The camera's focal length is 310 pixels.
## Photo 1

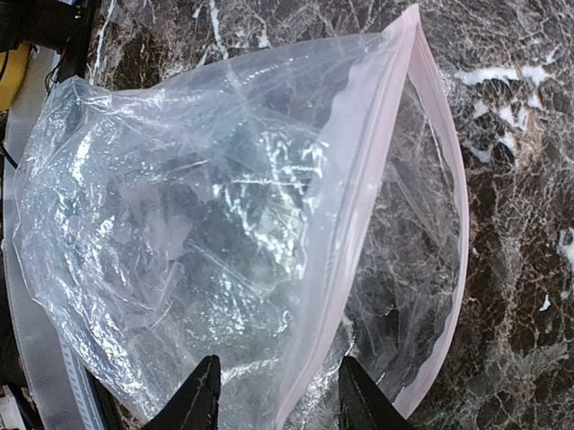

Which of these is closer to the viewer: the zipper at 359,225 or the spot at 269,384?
zipper at 359,225
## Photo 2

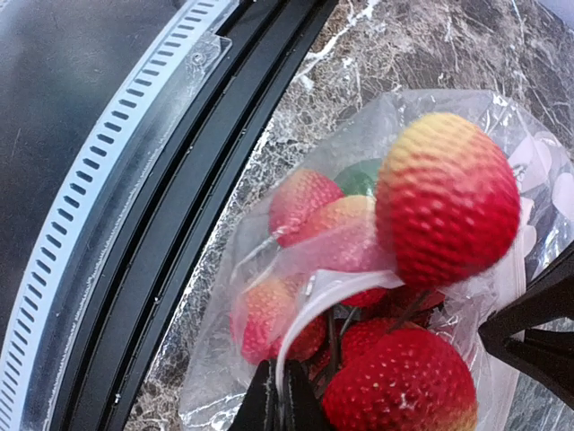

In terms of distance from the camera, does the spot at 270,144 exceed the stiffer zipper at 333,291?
Yes
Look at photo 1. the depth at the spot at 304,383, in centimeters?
12.5
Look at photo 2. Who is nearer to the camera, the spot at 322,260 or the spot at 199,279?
spot at 322,260
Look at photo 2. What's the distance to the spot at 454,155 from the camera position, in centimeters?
7.1
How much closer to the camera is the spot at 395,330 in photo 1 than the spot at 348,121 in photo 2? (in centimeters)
10.3
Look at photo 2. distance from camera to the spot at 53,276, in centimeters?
18.3
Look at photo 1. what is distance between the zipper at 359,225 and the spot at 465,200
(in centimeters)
4.2
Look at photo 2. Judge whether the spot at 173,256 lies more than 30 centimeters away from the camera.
No
